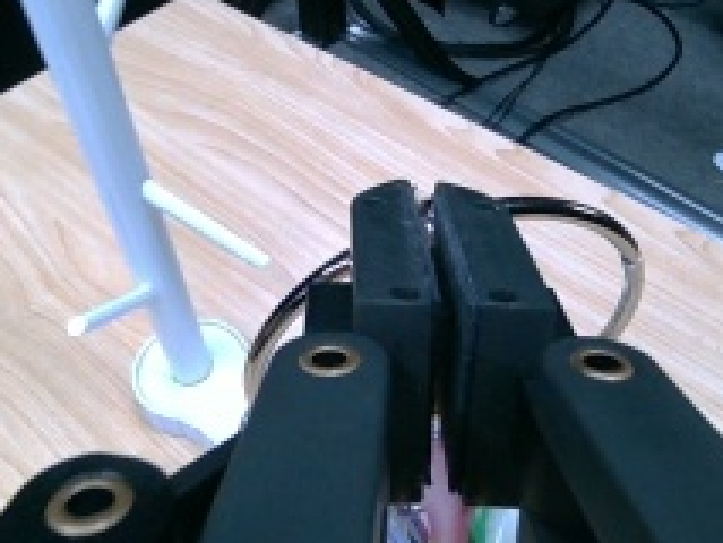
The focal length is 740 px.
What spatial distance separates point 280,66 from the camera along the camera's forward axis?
0.545 m

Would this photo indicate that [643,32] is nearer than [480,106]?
No

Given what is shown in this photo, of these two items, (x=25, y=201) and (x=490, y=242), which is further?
(x=25, y=201)

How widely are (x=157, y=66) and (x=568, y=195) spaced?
1.061ft

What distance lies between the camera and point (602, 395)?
0.068 metres

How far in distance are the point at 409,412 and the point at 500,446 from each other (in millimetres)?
11

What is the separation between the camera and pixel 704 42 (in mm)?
1582

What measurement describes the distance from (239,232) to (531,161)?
18.7cm

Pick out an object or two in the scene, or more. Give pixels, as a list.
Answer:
- key ring (568,235)

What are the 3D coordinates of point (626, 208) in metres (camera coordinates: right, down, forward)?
(0.156, -0.037, 0.432)

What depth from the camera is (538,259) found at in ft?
1.351

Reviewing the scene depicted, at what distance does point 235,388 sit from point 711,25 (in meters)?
1.633

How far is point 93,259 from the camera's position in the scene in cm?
43.4

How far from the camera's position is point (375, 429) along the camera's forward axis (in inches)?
2.53

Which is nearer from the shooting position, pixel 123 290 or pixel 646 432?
pixel 646 432

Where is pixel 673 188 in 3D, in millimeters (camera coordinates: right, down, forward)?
(564, -151, 1322)

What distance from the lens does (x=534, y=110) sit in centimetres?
148.2

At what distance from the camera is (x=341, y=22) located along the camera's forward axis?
63.86 inches
